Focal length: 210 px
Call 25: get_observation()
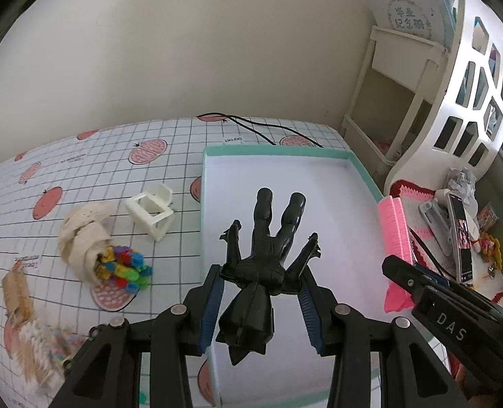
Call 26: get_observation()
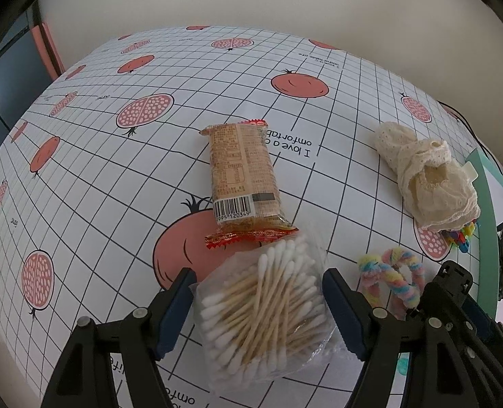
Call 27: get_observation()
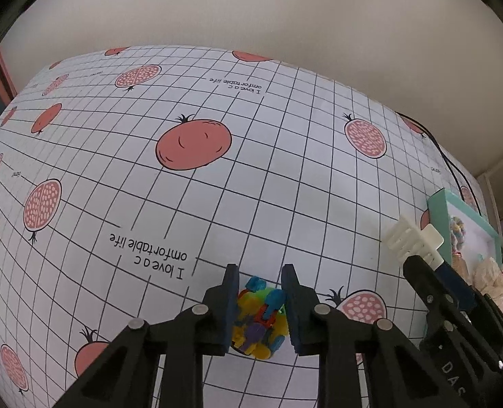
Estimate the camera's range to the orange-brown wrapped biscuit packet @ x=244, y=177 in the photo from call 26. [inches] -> 5.7 in
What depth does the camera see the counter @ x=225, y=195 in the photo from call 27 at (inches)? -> 6.4 in
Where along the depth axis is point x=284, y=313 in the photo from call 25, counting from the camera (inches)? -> 5.9 in
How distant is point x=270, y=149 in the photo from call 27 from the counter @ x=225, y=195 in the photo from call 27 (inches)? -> 2.4 in
